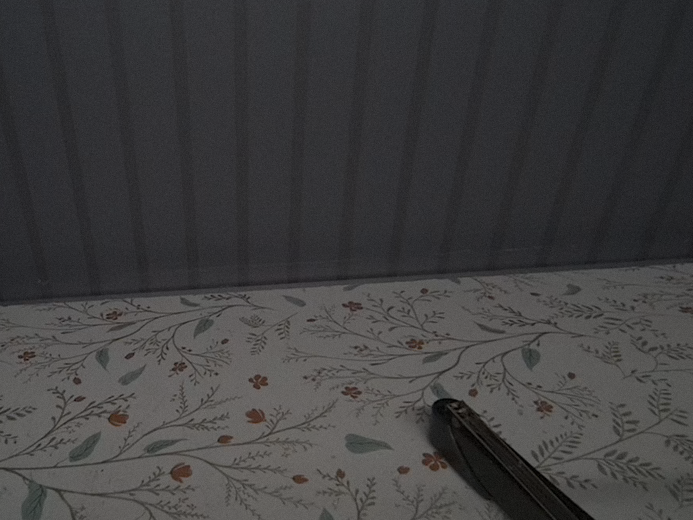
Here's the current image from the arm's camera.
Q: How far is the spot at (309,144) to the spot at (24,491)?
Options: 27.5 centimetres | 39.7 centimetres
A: 39.7 centimetres
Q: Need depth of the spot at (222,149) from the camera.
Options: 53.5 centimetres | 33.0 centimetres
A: 53.5 centimetres
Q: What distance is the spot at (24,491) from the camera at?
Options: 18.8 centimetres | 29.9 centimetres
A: 29.9 centimetres
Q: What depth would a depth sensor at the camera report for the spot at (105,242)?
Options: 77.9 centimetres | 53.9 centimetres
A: 53.9 centimetres
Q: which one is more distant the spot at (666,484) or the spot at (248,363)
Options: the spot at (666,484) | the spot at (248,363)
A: the spot at (248,363)
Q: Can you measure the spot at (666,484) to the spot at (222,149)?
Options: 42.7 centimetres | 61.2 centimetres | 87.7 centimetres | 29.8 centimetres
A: 42.7 centimetres
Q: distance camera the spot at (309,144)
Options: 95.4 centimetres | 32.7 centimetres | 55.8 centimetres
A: 55.8 centimetres
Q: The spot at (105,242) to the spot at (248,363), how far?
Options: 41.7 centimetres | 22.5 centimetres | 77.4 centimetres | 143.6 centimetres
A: 22.5 centimetres
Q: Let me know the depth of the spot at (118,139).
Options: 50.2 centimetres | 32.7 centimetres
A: 50.2 centimetres
